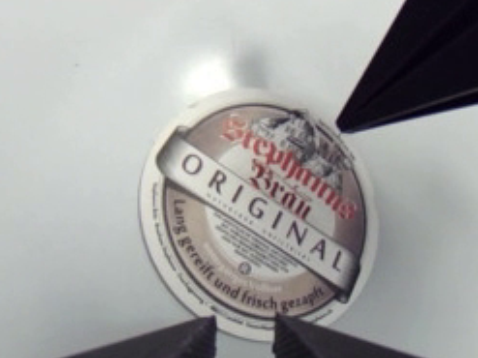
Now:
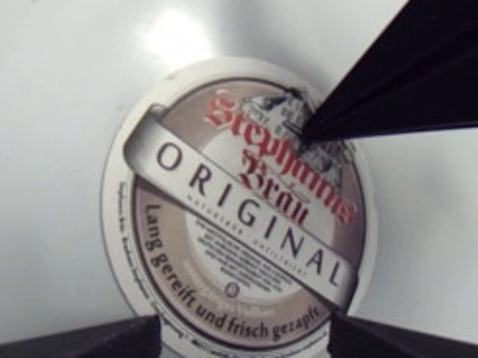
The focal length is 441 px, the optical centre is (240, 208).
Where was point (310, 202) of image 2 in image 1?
[312, 200]
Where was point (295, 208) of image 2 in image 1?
[298, 205]
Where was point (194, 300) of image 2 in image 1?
[213, 275]
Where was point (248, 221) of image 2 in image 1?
[258, 214]
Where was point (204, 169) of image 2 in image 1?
[220, 174]
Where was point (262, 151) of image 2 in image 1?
[268, 161]
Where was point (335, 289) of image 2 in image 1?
[338, 273]
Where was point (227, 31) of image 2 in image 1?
[239, 68]
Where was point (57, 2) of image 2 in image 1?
[102, 53]
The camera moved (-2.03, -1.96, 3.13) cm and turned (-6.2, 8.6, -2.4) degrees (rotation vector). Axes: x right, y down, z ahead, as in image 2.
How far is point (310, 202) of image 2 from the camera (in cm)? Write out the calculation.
In image 1: (312, 200)
Lens distortion: small
Without the rotation = (312, 200) rotated by (6.2, -8.6, 2.4) degrees = (247, 154)
Parallax in x = 247 − 310 = -63 px
Pixels from centre = 247 − 240 = 7 px
Depth = (focal length × move right − pixels from centre × move ahead) ÷ parallax = (441 × (-2.03) − 7 × 3.13) ÷ (-63) = (-895.23 − 21.91) ÷ (-63) = -917.14 ÷ (-63) = 14.6 cm
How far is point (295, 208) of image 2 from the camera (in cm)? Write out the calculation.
In image 1: (298, 205)
Lens distortion: small
Without the rotation = (298, 205) rotated by (6.2, -8.6, 2.4) degrees = (233, 158)
Parallax in x = 233 − 295 = -62 px
Pixels from centre = 233 − 240 = -7 px
Depth = (focal length × move right − pixels from centre × move ahead) ÷ parallax = (441 × (-2.03) − (-7) × 3.13) ÷ (-62) = (-895.23 − (-21.91)) ÷ (-62) = -873.32 ÷ (-62) = 14.1 cm
